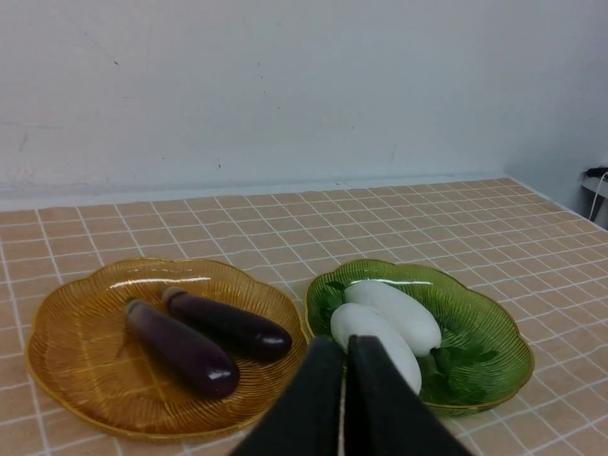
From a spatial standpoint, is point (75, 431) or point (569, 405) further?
point (569, 405)

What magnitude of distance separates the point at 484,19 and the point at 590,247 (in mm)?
422

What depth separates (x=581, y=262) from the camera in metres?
0.898

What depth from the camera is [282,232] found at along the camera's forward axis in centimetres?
79.7

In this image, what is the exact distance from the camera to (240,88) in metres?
0.803

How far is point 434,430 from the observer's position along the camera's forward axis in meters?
0.079

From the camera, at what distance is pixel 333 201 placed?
3.010 ft

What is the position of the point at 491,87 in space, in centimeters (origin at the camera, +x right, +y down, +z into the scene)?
(33.9, -25.5, 102.5)

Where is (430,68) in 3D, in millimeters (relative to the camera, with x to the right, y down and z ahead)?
(208, -263, 934)

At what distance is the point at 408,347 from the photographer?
0.557 metres

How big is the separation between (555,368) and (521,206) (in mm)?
485

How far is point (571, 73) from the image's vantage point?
1106 mm

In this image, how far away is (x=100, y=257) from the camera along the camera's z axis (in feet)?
2.171

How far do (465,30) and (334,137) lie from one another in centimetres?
27.3

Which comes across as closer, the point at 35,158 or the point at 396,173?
the point at 35,158

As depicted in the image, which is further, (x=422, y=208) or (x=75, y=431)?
(x=422, y=208)

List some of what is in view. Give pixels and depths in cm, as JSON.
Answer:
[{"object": "amber plate", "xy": [79, 355], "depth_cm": 51.5}, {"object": "green plate", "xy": [484, 330], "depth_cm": 64.6}]

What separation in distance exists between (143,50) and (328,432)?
2.322ft
